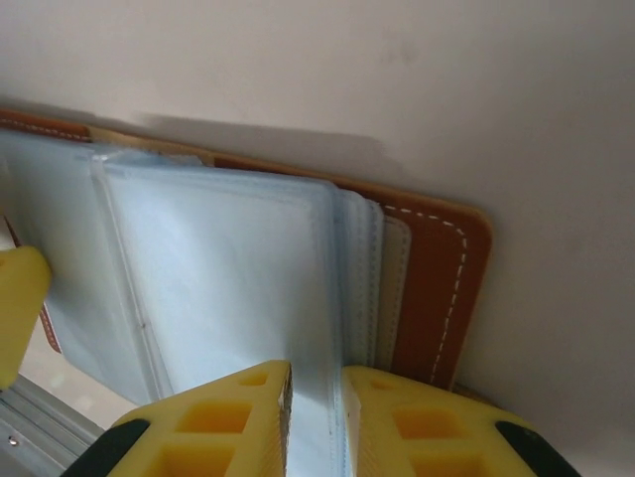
- more distant of the point at (52,448) / the point at (524,179): point at (52,448)
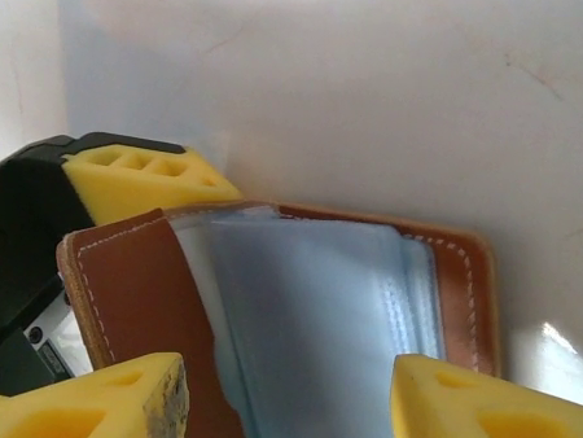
- more distant of the point at (560,86) / the point at (432,163): point at (432,163)
